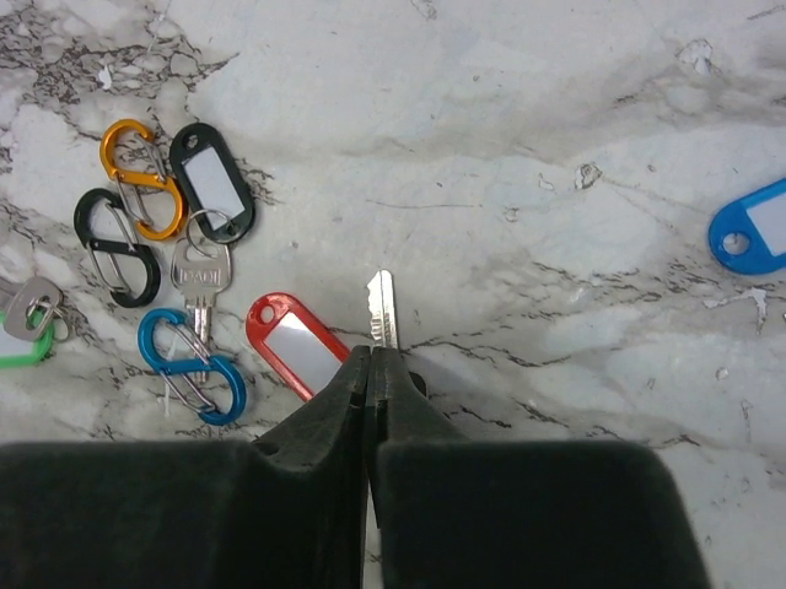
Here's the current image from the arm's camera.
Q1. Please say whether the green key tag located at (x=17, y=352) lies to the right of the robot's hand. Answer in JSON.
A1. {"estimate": false}

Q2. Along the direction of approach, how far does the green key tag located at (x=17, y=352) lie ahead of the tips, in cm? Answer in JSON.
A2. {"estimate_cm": 2.5}

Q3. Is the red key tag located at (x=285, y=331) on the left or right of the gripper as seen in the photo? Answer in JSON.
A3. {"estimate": "left"}

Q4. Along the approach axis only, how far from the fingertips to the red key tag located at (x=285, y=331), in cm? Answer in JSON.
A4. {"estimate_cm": 1.5}

